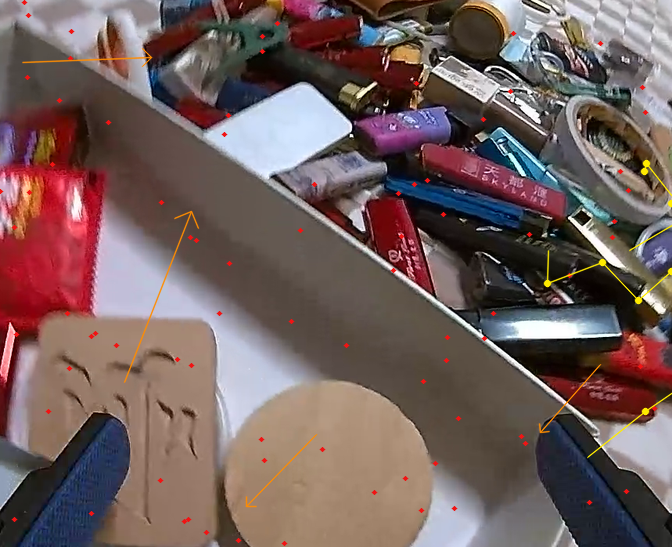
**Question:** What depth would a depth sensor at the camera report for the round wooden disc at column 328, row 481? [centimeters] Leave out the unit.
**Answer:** 14.3

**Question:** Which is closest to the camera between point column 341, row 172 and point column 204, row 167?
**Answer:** point column 204, row 167

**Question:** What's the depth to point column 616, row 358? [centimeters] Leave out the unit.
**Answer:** 19.0

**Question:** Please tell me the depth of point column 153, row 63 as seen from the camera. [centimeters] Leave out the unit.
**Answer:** 24.0

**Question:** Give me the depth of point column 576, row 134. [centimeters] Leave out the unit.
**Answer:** 23.6

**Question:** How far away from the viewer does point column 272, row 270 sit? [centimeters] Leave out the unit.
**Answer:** 17.7

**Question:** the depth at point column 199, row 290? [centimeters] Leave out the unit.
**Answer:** 18.5

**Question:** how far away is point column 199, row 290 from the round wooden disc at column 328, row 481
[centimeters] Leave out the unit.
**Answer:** 8.8

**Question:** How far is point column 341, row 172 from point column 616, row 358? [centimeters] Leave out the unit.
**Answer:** 15.2

